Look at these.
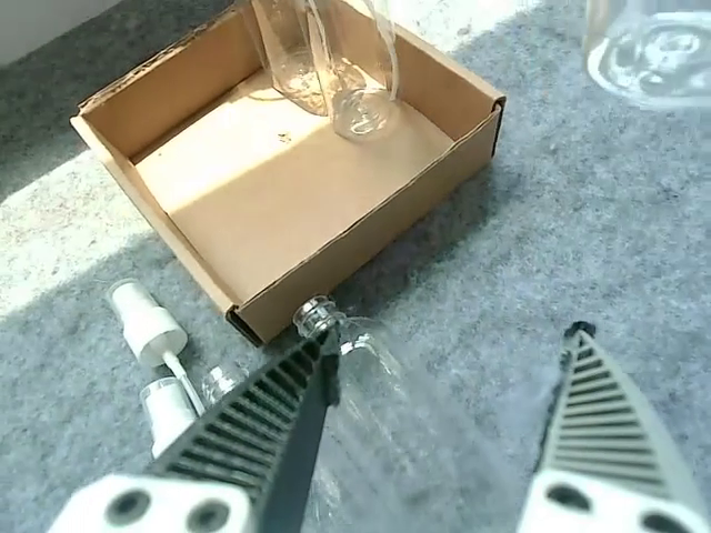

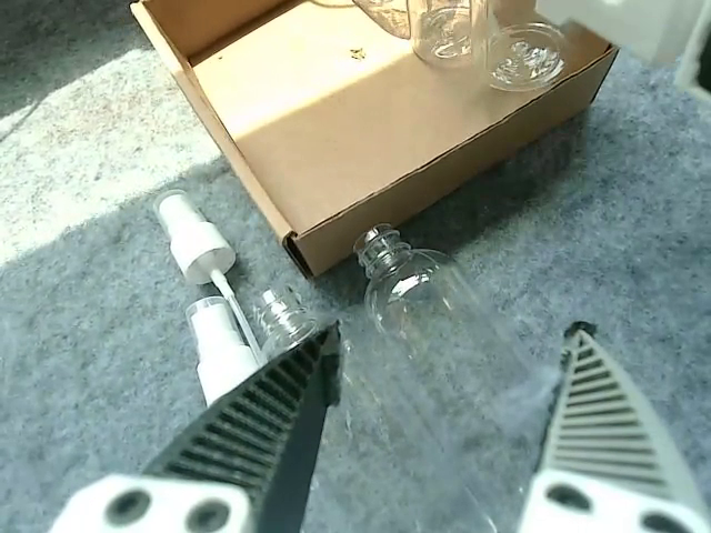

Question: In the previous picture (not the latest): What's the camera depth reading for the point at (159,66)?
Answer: 0.269 m

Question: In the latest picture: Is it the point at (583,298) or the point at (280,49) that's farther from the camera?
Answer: the point at (280,49)

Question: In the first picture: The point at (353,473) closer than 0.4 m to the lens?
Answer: yes

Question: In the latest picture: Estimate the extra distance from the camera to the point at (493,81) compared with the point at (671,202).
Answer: 0.031 m

